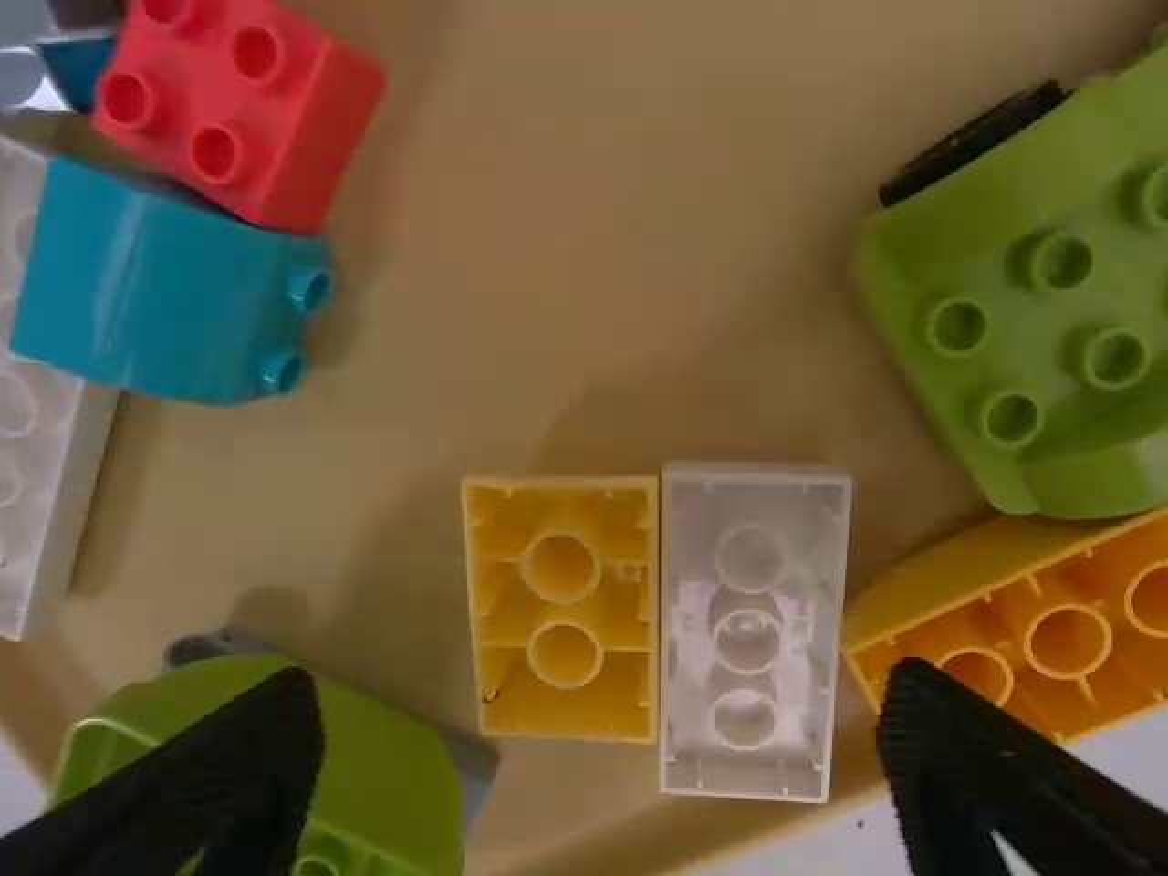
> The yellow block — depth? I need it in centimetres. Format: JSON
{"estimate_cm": 12.7}
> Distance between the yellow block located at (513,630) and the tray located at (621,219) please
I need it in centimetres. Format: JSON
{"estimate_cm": 7.6}
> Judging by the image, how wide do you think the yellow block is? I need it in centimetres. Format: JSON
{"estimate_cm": 3.2}
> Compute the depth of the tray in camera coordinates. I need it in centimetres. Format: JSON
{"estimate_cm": 12.9}
